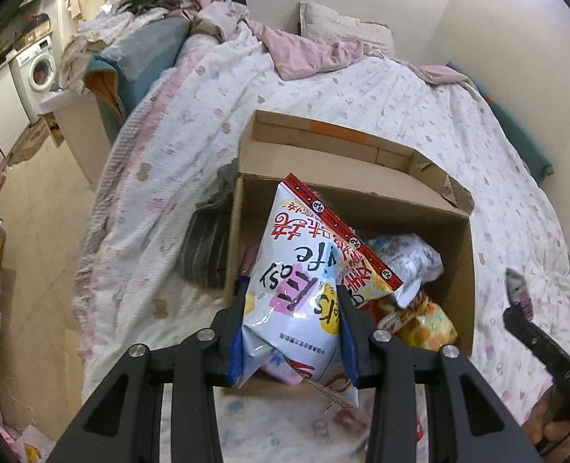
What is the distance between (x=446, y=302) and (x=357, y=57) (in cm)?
82.4

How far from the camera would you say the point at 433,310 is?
0.21m

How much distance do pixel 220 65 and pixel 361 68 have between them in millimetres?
516

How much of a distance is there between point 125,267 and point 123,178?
0.13 m

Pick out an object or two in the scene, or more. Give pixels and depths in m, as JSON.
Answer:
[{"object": "yellow bag", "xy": [421, 326], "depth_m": 0.200}, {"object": "large white chip bag", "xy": [299, 288], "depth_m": 0.090}, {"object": "crinkled white bag", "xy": [410, 257], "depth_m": 0.233}, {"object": "open cardboard box", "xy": [368, 211], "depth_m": 0.244}, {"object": "bed", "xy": [425, 111], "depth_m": 0.620}]

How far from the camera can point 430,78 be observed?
0.79 meters

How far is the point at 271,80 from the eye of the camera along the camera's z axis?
0.54m

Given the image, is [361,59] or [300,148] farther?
[361,59]

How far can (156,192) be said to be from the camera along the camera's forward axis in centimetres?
29.8

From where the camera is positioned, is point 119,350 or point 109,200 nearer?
point 119,350

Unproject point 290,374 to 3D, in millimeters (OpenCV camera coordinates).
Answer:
(4, 125, 180)

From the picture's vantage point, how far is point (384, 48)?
98.4 cm

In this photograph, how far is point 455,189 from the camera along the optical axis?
0.27 m

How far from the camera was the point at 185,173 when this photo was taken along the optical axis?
13.15 inches

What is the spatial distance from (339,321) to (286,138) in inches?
12.30

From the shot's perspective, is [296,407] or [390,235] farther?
[390,235]

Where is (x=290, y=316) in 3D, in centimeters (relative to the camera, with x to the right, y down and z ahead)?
(0.2, 3.1, 8.2)

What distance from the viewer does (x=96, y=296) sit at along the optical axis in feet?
0.77
